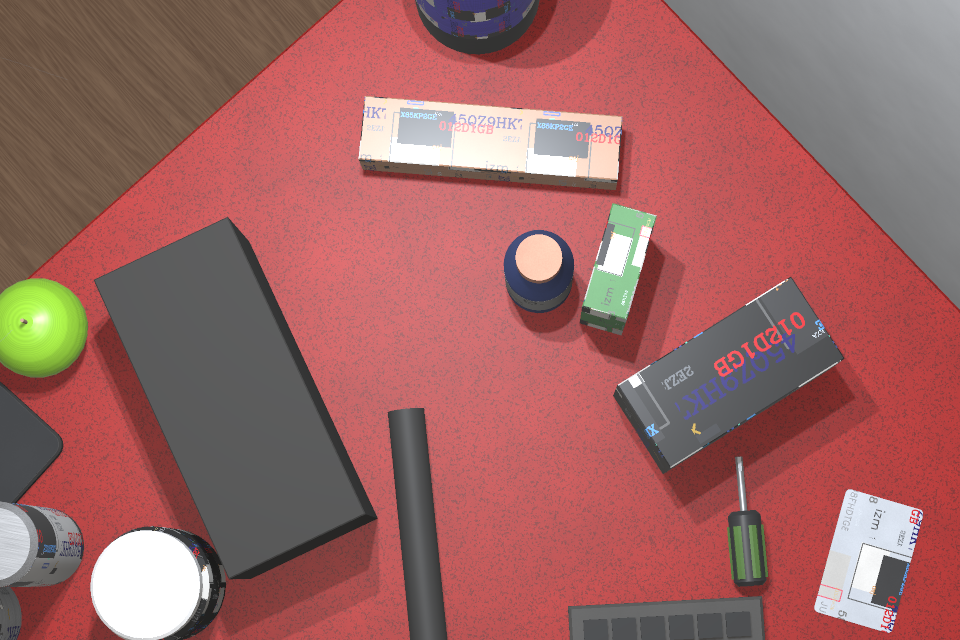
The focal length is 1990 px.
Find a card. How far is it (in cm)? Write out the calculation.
Location: (868, 561)
Endpoints: (852, 622), (885, 499)
Size in the image = sqrt((885 - 852)^2 + (622 - 499)^2) = 127 px
Physical size ≈ 8.6 cm
Depth = focal length * physical size / size in the image = 1990 * 8.6 / 127 = 134.8 cm
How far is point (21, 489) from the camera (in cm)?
136.2
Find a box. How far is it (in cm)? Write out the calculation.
Location: (727, 375)
Endpoints: (636, 432), (817, 318)
Size in the image = sqrt((817 - 636)^2 + (432 - 318)^2) = 214 px
Physical size ≈ 13.9 cm
Depth = focal length * physical size / size in the image = 1990 * 13.9 / 214 = 129.3 cm
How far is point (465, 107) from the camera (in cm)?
135.8
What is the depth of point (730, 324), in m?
1.292
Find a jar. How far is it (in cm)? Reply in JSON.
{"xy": [158, 584], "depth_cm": 126.6}
